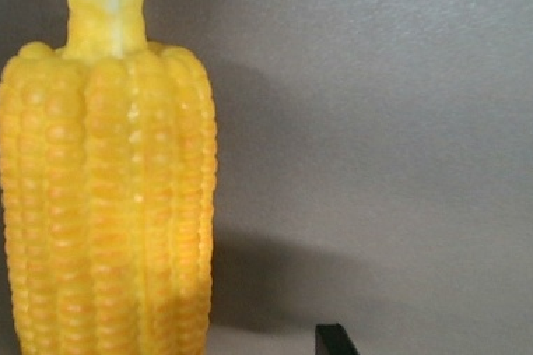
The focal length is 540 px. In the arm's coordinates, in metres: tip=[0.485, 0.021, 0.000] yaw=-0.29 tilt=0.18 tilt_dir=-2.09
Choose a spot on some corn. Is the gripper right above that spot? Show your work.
Corn: at (104, 116)
Spot straight below the gripper: (158, 333)
Error right in the image ≈ -0.005 m
Error up in the image ≈ 0.077 m
Image right, in the arm's axes = (cos(yaw), sin(yaw)) = (cos(-0.29), sin(-0.29)) = (0.958, -0.286)
Image up, in the arm's axes = (-sin(yaw), cos(yaw)) = (0.286, 0.958)
Move = error right × image right + error up × image up = -0.005 × (0.958, -0.286) + 0.077 × (0.286, 0.958) = (0.017, 0.075) m
Target = tip + move = (0.485, 0.021) + (0.017, 0.075) = (0.502, 0.096) m
Distance to move = √(0.017² + 0.075²) = 0.077 m
Lined up (within 0.02 m)? 0.077 ≥ 0.02, so no
